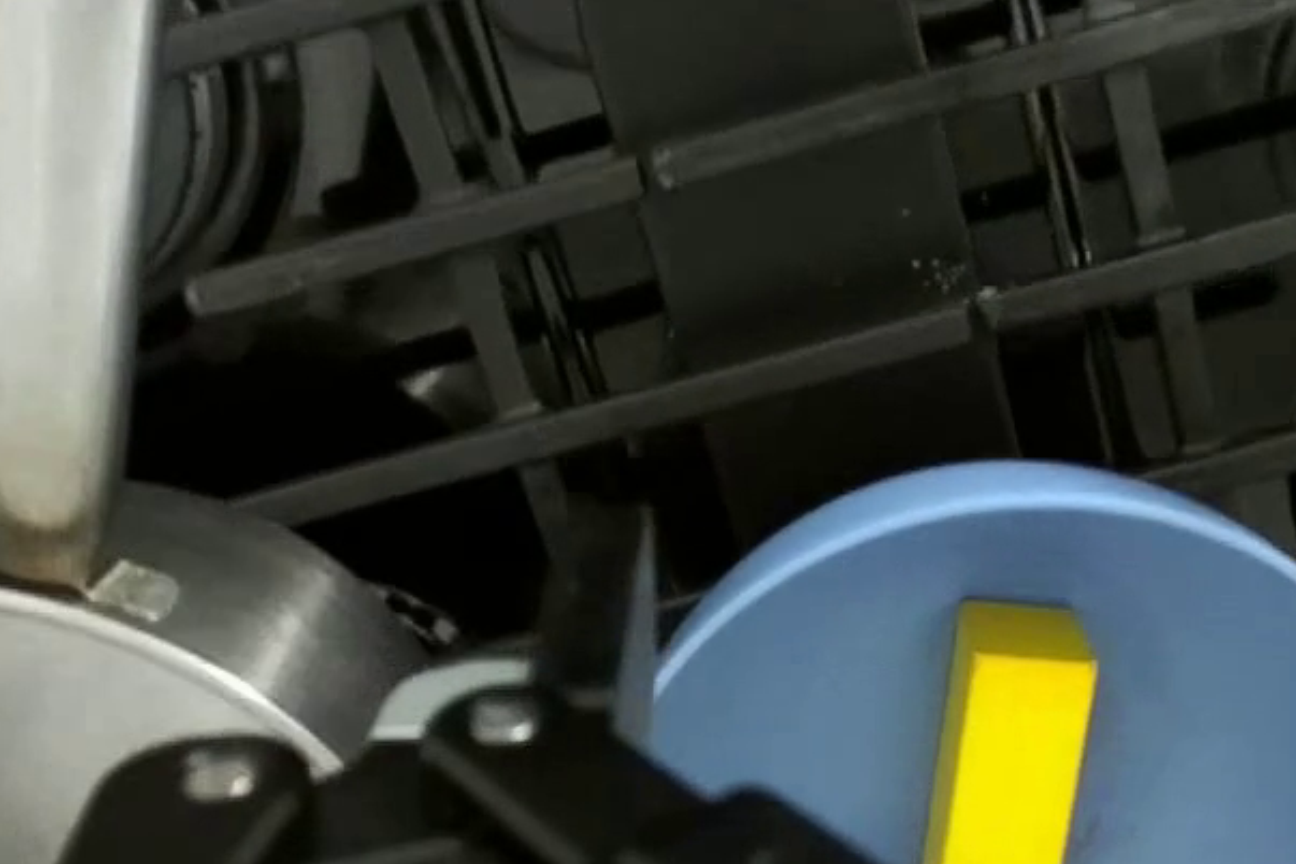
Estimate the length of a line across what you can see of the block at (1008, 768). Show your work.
Physical size ~ 3.0 cm
Opposite edges: (939, 758), (1077, 779)
Size in pixels = sqrt((1077 - 939)**2 + (779 - 758)**2) = 140 px
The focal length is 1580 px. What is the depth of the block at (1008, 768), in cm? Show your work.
Distance = focal length * physical size / size in pixels = 1580 * 3.0 / 140 = 33.9 cm
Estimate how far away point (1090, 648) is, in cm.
36.3
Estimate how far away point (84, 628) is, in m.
0.255
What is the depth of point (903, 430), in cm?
36.1
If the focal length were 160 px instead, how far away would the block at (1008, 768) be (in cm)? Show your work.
Distance = focal length * physical size / size in pixels = 160 * 3.0 / 140 = 3.4 cm
